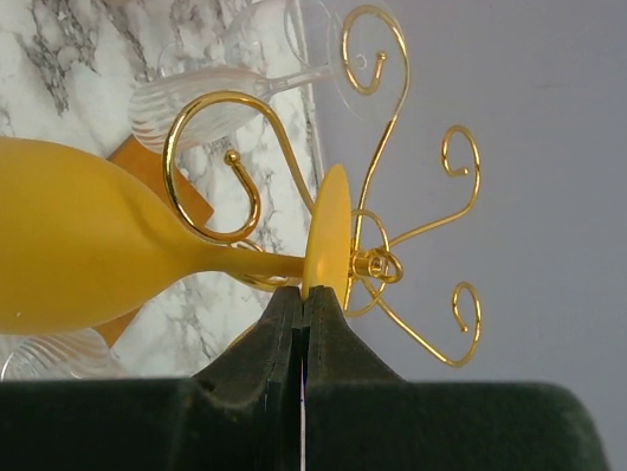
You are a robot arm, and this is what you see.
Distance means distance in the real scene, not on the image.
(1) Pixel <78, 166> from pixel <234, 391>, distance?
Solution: approximately 134 millimeters
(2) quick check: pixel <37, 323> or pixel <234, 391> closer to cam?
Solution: pixel <234, 391>
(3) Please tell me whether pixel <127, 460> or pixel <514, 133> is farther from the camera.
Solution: pixel <514, 133>
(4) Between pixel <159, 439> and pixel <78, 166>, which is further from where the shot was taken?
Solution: pixel <78, 166>
